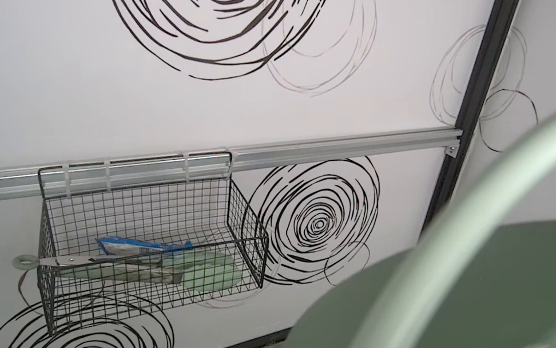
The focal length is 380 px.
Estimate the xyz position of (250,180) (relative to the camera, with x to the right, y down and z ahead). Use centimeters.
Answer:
(-5.0, 1.2, 68.4)

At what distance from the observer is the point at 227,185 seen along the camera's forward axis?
62.1cm

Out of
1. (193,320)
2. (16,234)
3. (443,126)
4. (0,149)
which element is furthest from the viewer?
(443,126)

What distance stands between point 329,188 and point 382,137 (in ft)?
0.45

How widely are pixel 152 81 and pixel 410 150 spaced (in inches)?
21.13

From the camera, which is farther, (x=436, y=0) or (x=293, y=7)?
(x=436, y=0)

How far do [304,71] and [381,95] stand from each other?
17.5 cm

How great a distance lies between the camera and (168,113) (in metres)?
0.56

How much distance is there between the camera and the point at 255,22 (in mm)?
562

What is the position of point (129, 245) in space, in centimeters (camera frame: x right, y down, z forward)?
(-19.6, 9.0, 50.1)

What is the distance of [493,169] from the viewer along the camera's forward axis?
0.259 feet

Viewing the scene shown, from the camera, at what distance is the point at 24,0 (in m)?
0.44

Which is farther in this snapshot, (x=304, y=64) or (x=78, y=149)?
(x=304, y=64)

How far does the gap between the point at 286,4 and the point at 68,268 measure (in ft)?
1.42

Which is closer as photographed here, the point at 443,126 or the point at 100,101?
the point at 100,101

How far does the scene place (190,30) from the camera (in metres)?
0.53

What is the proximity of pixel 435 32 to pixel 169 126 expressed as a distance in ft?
1.64

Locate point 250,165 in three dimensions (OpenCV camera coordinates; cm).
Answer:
(-4.4, -1.2, 62.1)

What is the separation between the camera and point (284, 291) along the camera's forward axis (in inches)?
32.95

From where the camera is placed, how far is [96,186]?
529mm

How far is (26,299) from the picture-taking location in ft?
1.98

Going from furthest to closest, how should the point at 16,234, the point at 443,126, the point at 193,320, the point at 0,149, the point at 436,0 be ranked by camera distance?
1. the point at 443,126
2. the point at 193,320
3. the point at 436,0
4. the point at 16,234
5. the point at 0,149

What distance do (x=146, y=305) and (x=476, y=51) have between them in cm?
78.6
